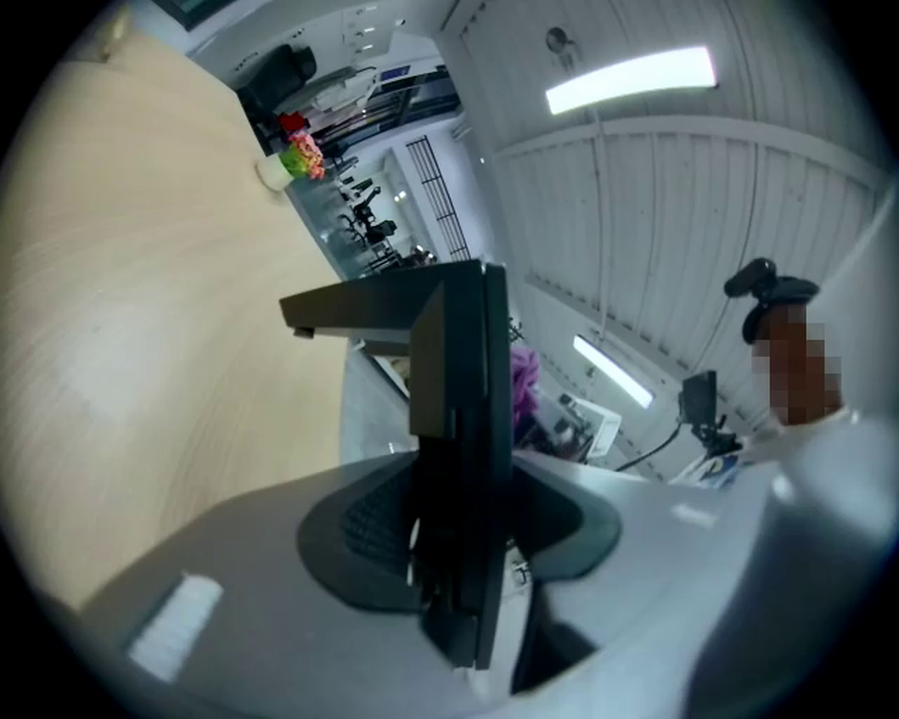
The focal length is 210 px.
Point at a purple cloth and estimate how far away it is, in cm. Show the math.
Position in the image: (526, 360)
Edge pixels: (525, 347), (525, 414)
Span in pixels = 414 - 347 = 67 px
Actual span ~ 7.3 cm
Distance = focal length * actual span / span in pixels = 210 * 7.3 / 67 = 22.9 cm
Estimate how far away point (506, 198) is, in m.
2.445
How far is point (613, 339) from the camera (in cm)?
197.6
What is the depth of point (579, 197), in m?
1.605
